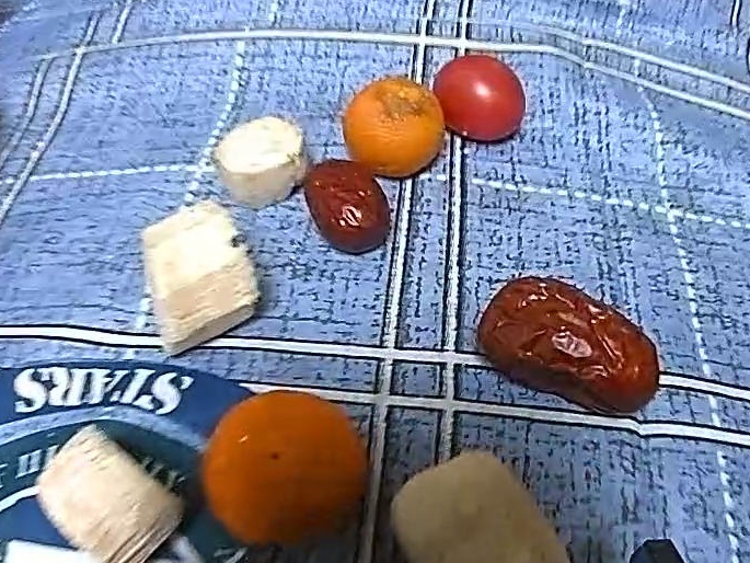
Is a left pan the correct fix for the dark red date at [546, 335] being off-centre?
no
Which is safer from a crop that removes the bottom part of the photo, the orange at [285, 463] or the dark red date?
the dark red date
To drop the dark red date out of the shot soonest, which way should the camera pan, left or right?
left
